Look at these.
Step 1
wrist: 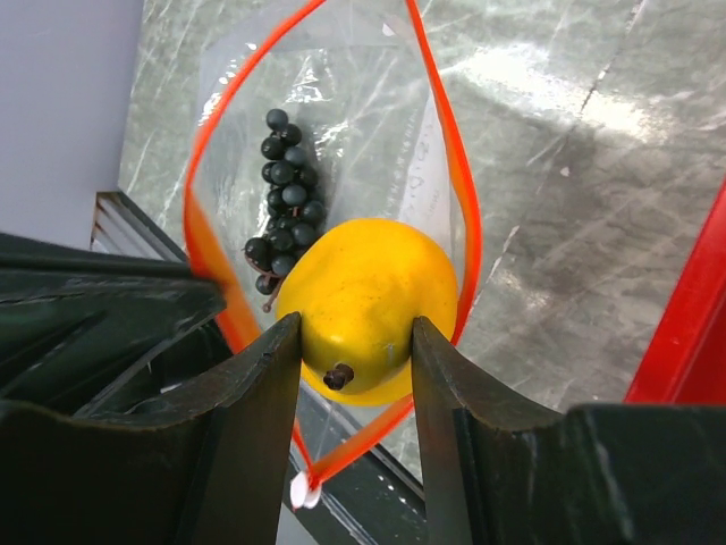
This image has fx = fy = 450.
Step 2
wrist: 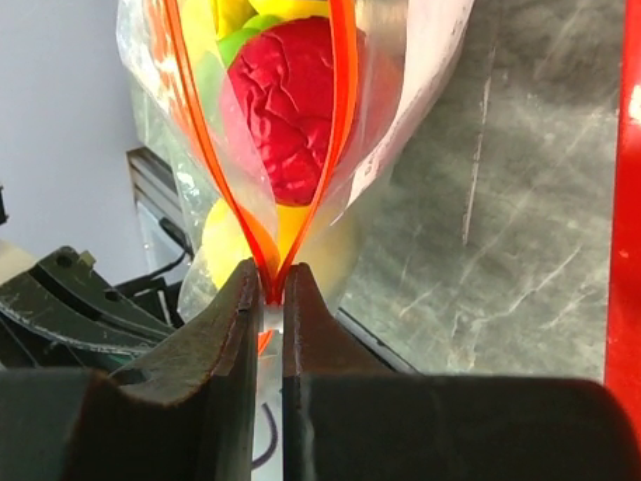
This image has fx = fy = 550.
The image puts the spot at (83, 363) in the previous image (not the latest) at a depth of 5.6 inches.
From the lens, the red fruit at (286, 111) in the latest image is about 7.2 inches away.
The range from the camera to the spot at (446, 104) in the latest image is 10.3 inches.
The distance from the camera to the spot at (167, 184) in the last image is 24.9 inches.
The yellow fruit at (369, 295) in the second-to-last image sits 5.5 inches from the camera.
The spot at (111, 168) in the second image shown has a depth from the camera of 27.8 inches.
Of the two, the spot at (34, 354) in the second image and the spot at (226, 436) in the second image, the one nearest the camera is the spot at (226, 436) in the second image.
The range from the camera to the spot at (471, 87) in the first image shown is 11.4 inches.
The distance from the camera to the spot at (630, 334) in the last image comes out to 5.5 inches.
